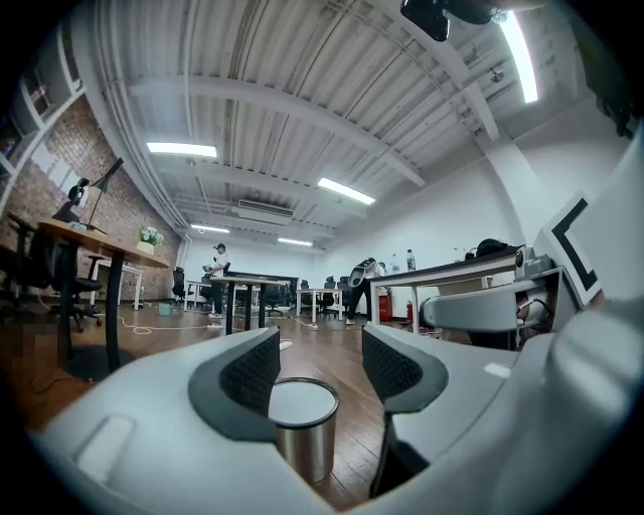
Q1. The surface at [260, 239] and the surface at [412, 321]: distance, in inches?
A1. 200.0 inches.

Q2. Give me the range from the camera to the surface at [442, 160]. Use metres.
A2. 2.244 metres.

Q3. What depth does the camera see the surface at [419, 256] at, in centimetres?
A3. 270.9 centimetres.

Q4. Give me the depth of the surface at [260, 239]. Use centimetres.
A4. 520.6 centimetres.

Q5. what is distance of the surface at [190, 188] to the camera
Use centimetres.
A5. 282.9 centimetres.

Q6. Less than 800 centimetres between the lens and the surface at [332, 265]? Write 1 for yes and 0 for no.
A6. 1

